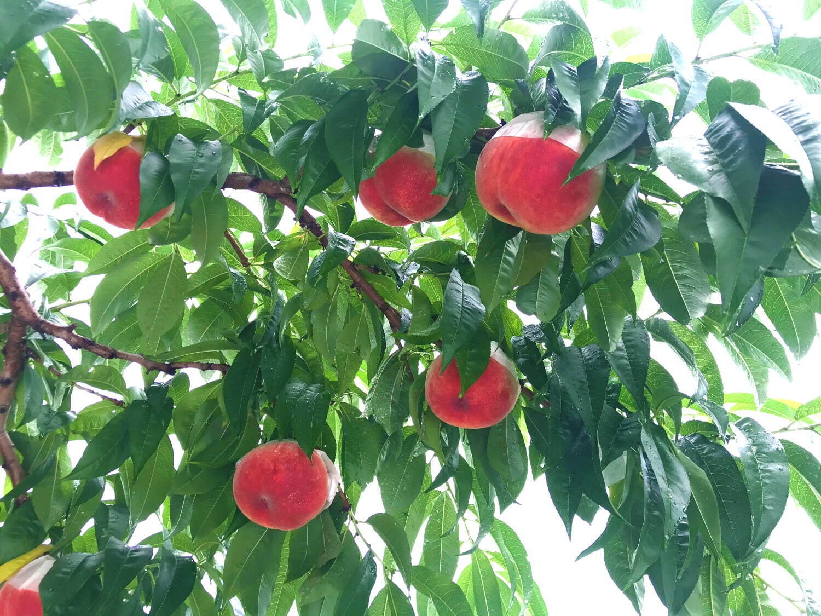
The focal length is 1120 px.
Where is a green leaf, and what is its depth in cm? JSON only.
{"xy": [758, 236], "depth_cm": 62.9}
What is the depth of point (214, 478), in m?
0.976
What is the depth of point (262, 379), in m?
0.929
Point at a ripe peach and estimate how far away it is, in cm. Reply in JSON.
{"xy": [536, 177], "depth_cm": 75.9}
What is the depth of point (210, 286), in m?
1.005
